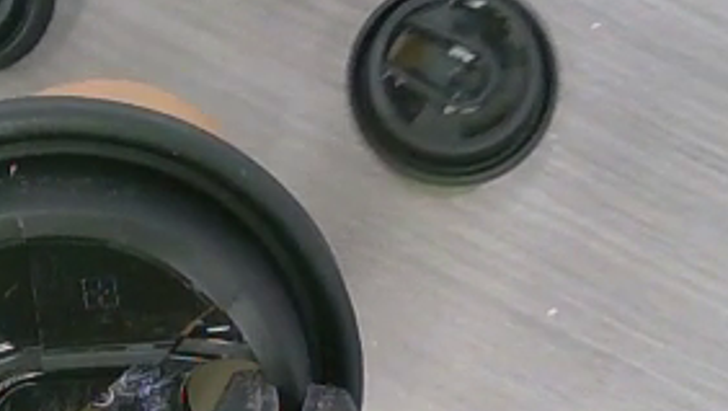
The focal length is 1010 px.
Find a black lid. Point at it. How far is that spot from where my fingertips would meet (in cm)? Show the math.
Where the fingertips would meet: pixel (289, 400), depth ~ 14.9 cm
Black lid: pixel (450, 60), depth ~ 41.6 cm
Ahead = object depth - fingertip depth = 41.6 - 14.9 = 26.7 cm
Right of the fingertips ~ 6.1 cm
Down from the fingertips ~ -10.7 cm
Total distance = sqrt(ahead**2 + right**2 + down**2) = sqrt(26.7**2 + 6.1**2 + (-10.7)**2) = 29.4 cm
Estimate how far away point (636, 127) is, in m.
0.524
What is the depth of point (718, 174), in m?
0.517
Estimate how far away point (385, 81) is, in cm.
41.4
